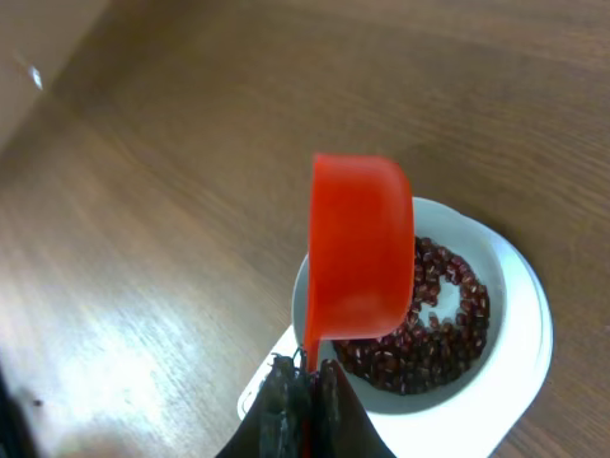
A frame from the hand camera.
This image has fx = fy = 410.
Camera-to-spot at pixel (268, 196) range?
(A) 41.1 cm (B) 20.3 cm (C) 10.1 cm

(A) 41.1 cm

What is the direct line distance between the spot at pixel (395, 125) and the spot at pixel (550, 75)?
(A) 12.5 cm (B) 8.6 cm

(A) 12.5 cm

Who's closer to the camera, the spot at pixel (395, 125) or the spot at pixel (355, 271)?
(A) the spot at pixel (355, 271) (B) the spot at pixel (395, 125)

(A) the spot at pixel (355, 271)

